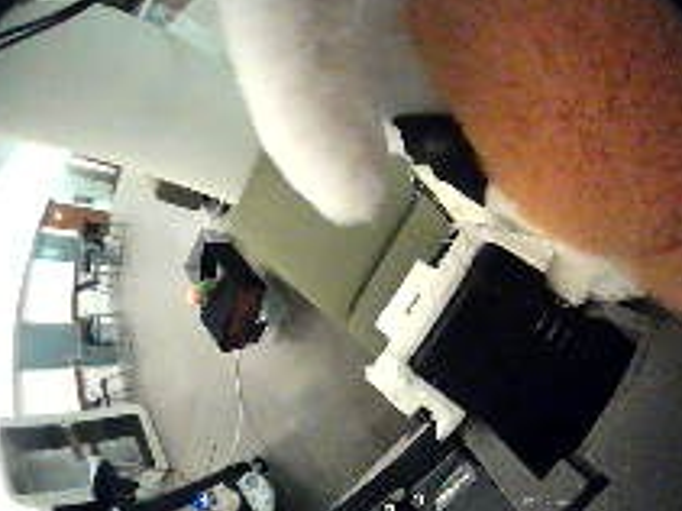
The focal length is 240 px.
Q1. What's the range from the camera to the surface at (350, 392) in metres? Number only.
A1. 0.940

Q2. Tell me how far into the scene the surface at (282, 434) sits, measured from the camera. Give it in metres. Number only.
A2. 1.079

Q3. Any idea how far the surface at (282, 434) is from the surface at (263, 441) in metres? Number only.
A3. 0.205

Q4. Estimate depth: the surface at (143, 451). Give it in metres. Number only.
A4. 1.767

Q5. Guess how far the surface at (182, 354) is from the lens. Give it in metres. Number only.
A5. 1.794

